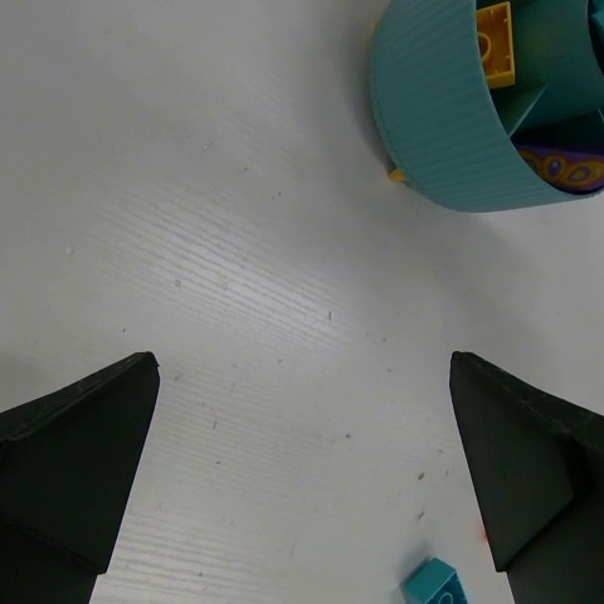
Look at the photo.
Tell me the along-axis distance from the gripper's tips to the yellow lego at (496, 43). 158 mm
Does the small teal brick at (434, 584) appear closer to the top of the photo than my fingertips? no
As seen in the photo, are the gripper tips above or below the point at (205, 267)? below
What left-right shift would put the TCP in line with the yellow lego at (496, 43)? 89 mm right
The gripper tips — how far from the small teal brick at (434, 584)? 243 mm
